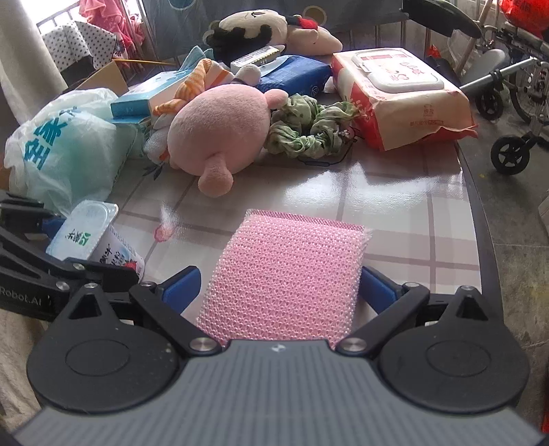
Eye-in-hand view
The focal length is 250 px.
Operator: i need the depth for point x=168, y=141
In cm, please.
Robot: 21.0 cm
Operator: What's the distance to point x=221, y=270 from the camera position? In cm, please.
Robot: 12.9 cm
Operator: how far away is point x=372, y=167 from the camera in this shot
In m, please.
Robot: 0.213 m
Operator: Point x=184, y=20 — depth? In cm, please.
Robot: 118.8 cm
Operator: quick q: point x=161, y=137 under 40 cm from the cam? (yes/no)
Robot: yes
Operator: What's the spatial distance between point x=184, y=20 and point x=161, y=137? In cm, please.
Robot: 151.8 cm
